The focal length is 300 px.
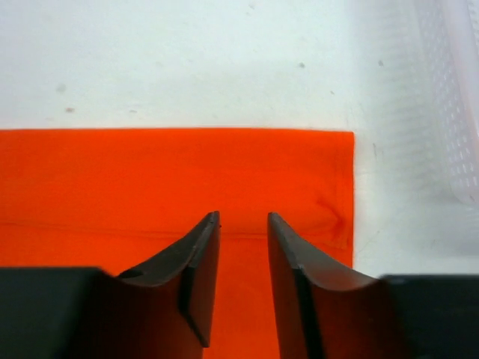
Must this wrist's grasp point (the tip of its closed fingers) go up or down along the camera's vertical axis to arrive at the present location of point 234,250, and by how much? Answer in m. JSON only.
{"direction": "down", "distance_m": 0.045}

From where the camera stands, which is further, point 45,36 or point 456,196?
point 45,36

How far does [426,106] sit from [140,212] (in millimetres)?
291

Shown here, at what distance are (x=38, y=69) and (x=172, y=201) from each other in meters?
0.217

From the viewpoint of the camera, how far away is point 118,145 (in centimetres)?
29.8

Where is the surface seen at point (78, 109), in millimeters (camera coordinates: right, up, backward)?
(-178, 80, -311)

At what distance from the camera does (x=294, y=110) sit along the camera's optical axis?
0.288m

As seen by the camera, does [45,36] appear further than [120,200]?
Yes

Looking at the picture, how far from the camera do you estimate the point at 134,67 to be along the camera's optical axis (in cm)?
31.0

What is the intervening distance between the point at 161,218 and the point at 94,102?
14.6 centimetres

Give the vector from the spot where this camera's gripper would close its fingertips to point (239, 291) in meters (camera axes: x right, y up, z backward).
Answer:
(-0.005, -0.083, -0.124)

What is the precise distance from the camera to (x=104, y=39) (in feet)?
1.039

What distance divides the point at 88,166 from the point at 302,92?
0.227 metres

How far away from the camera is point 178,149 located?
0.292 m

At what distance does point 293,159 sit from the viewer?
27.9cm

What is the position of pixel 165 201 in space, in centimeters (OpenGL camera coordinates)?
(-7.8, -1.8, -28.6)

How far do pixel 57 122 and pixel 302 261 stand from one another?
32.6 cm

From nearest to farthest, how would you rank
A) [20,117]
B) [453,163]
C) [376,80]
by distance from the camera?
1. [453,163]
2. [376,80]
3. [20,117]

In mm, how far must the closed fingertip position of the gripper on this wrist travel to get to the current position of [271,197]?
130

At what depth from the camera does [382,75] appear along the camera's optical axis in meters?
0.282

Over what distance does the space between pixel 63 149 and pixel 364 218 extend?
309mm

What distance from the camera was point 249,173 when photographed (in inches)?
11.10

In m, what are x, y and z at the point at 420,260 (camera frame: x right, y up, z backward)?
(0.157, -0.068, -0.263)

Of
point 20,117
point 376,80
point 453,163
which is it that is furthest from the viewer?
point 20,117

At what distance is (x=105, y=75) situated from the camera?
1.024 ft

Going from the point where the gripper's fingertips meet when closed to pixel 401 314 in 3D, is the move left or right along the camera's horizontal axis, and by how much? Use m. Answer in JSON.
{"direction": "right", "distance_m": 0.018}
